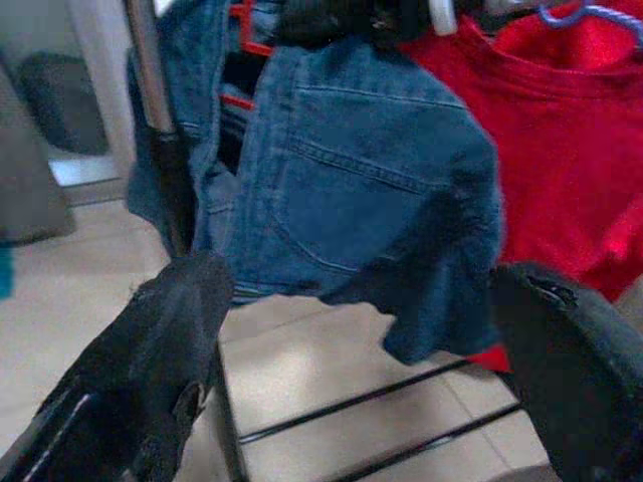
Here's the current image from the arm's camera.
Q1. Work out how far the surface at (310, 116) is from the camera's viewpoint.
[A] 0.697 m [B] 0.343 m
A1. [B]

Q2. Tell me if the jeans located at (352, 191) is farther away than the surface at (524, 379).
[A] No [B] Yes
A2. [B]

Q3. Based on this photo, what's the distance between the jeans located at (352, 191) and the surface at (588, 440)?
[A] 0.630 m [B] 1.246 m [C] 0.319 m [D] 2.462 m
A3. [C]

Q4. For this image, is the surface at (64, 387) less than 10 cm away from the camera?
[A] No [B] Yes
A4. [B]

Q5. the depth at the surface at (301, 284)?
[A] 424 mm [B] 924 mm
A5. [A]

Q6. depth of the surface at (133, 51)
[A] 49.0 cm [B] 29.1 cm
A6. [B]

